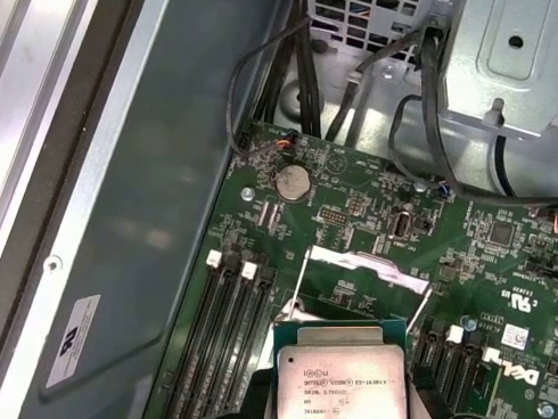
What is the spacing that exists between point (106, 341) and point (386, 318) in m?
0.146

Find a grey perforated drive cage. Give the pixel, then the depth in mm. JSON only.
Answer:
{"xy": [489, 18], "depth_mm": 179}

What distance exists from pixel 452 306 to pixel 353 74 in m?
0.151

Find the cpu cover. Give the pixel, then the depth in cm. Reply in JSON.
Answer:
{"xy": [366, 268], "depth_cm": 25.6}

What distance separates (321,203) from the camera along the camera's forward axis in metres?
0.262

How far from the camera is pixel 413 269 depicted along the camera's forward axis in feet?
0.832

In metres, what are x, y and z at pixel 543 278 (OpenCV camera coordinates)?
(0.149, 0.039, 0.245)

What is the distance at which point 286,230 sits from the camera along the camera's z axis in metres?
0.263

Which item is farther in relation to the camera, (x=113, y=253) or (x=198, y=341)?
(x=198, y=341)

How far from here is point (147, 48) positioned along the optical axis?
0.398ft

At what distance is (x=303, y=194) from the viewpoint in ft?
0.848

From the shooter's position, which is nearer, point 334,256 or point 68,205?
point 68,205

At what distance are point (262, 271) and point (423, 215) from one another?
0.317 feet

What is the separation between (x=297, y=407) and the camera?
0.149 m

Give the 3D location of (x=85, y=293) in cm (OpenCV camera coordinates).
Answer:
(-6.4, 2.8, 15.5)

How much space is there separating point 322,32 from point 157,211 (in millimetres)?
152

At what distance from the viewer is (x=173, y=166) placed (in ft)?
0.636

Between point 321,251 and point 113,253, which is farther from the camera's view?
point 321,251

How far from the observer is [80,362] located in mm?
168
